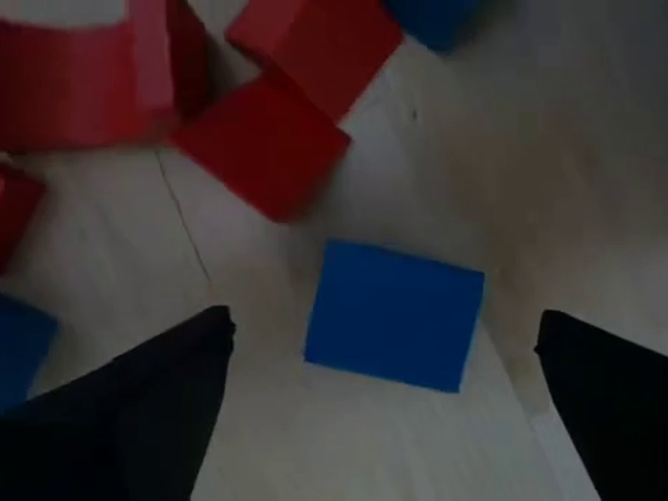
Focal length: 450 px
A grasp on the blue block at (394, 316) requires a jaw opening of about 3.8 cm.
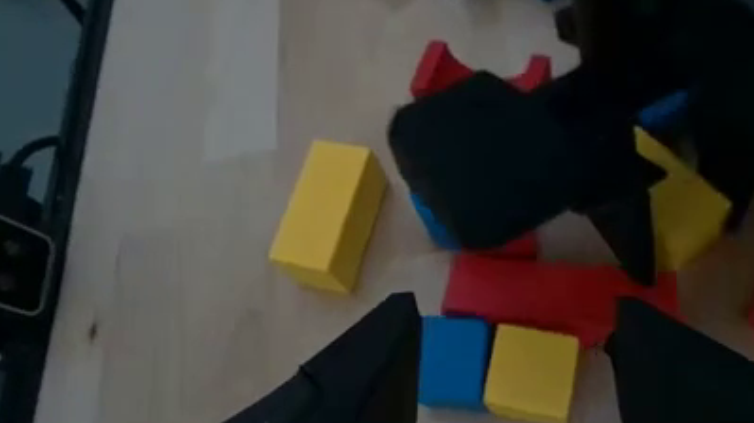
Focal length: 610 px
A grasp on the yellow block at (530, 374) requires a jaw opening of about 3.0 cm.
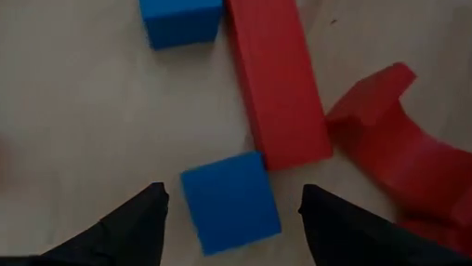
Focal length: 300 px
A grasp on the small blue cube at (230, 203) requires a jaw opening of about 3.1 cm.
